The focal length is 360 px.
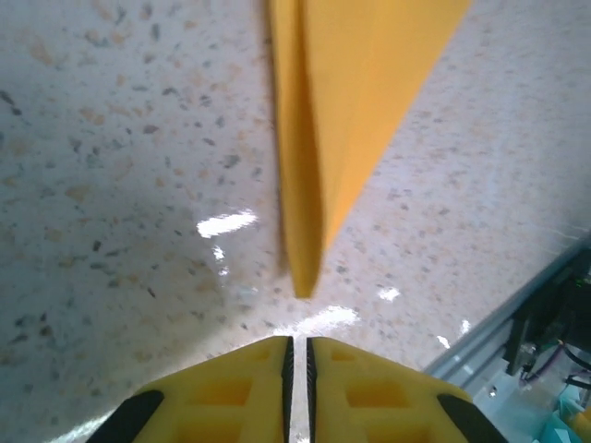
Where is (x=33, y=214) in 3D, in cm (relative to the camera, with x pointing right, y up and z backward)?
(-4.8, 0.1, -6.6)

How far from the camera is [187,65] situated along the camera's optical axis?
7.6 centimetres

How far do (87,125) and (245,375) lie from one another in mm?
56

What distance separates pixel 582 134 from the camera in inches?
10.82

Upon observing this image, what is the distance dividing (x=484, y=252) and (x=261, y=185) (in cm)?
17.3

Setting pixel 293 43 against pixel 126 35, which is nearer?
pixel 126 35

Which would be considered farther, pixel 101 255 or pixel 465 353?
pixel 465 353

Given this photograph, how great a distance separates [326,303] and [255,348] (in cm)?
5.4

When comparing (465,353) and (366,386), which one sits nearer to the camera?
(366,386)

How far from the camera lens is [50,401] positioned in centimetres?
7.8

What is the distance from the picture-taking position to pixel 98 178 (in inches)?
2.79

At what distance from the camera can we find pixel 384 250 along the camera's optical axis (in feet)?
0.47

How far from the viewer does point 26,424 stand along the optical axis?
7.6 centimetres

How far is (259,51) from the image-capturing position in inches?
3.34

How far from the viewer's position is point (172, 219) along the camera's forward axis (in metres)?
0.08

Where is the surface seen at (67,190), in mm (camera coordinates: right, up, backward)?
(-44, 6, -68)

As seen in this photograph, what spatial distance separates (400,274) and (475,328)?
0.414 feet

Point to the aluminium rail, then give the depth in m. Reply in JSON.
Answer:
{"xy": [500, 325], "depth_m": 0.281}
